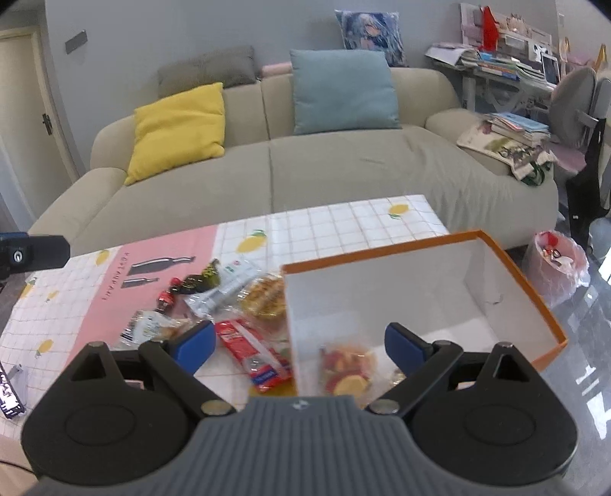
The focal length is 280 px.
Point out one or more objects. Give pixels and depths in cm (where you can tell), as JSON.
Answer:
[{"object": "white packet", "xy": [225, 286], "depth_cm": 46.4}, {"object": "phone", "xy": [8, 385]}, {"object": "red packet", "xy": [254, 357], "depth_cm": 35.6}, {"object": "beige sofa", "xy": [306, 168], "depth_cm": 84.0}, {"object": "orange-rimmed white box", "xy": [512, 267], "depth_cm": 30.2}, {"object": "pink bin bag", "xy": [558, 263]}]

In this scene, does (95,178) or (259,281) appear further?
(95,178)

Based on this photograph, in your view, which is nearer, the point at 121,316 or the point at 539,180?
the point at 121,316

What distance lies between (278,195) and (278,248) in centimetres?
24.7

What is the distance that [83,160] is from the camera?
1.347 metres

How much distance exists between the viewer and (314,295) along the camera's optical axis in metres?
0.393

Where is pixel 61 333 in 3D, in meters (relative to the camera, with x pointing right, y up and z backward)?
(-0.531, -0.168, -0.447)

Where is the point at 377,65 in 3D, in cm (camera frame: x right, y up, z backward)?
(33.0, 84.4, -102.1)

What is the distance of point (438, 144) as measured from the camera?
35.35 inches

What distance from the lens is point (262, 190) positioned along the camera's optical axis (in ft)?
2.634

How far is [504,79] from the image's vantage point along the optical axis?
2.617 feet

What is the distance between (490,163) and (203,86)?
3.997 feet

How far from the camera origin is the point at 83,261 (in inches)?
25.67

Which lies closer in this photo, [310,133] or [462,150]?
[462,150]

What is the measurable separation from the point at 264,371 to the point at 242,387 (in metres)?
0.047

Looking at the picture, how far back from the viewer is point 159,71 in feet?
3.647

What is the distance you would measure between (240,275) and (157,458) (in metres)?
0.453

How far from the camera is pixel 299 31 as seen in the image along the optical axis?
1103mm
